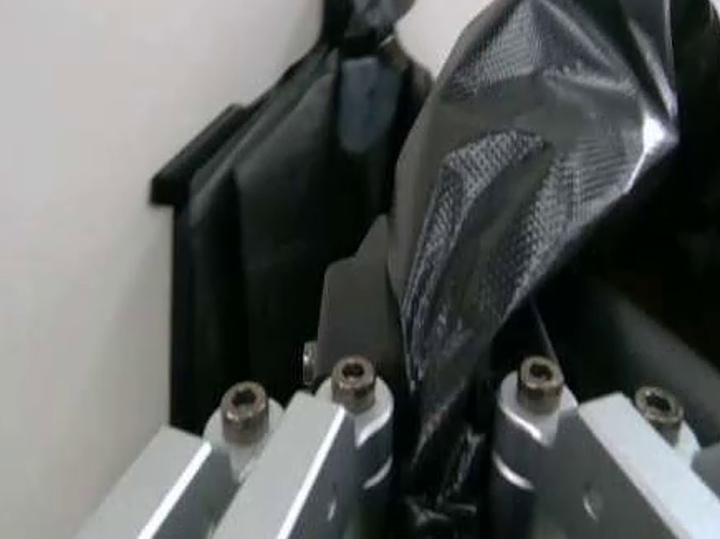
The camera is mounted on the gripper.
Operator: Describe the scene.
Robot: Shiny, crinkled black plastic hangs down between the metal fingers of a gripper. More dark items sit behind it, against a plain pale wall.
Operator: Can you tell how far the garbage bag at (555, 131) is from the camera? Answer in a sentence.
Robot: It's about 10.3 centimeters away.
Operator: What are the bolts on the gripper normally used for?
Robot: Fastening parts together
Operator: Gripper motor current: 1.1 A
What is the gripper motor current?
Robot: The gripper motor current is 1.1 A.
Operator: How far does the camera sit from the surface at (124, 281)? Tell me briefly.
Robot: Close to 38.9 centimeters.
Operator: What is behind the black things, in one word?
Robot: Wall
